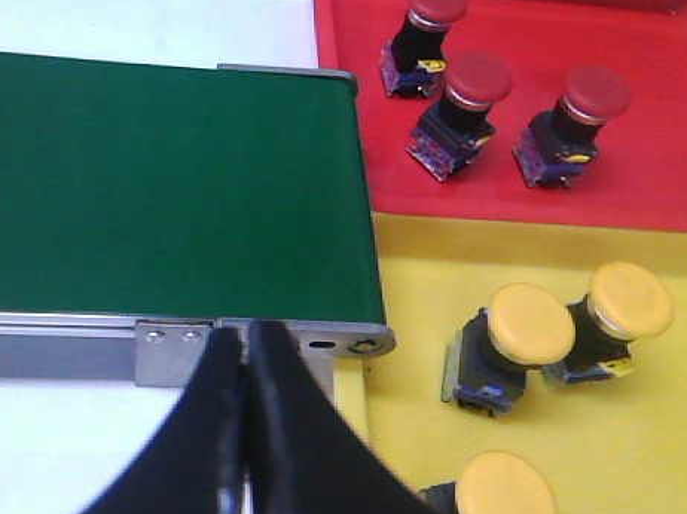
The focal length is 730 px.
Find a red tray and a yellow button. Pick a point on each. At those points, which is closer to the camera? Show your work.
Red tray: pixel (552, 12), depth ≈ 56.8 cm
Yellow button: pixel (528, 324), depth ≈ 31.7 cm
Comparison: 31.7 < 56.8
Closer: yellow button
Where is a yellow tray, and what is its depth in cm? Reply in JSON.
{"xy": [628, 450], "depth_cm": 36.7}
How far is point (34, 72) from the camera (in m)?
0.379
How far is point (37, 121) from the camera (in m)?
0.361
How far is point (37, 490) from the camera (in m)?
0.328
